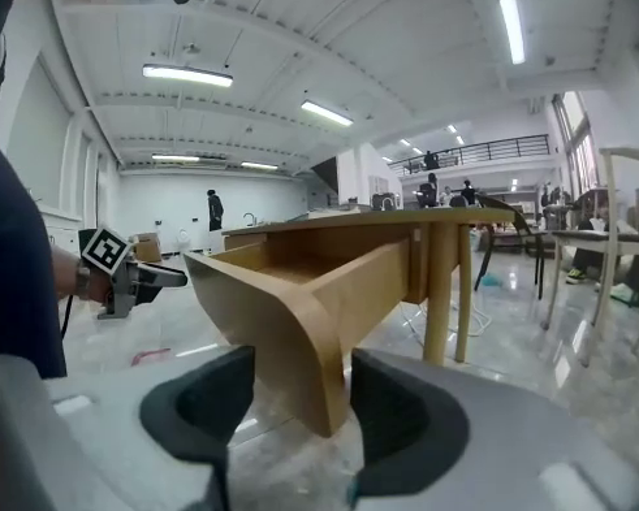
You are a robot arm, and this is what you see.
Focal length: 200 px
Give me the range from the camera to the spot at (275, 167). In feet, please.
18.5
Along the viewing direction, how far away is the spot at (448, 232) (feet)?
0.9
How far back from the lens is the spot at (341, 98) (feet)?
10.2
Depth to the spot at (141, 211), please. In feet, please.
13.2
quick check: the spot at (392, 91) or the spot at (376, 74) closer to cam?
spot at (376, 74)
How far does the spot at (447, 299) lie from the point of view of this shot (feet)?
0.9
